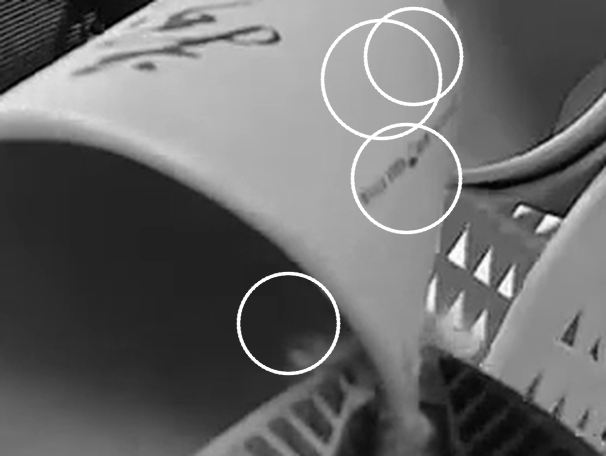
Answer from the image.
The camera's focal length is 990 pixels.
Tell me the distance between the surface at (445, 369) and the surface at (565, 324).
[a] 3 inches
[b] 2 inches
[a] 3 inches

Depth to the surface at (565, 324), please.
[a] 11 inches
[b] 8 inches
[b] 8 inches

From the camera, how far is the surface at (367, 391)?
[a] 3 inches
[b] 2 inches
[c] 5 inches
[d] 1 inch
[c] 5 inches

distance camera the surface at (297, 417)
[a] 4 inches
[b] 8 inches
[a] 4 inches

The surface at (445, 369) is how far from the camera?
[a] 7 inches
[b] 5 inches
[b] 5 inches

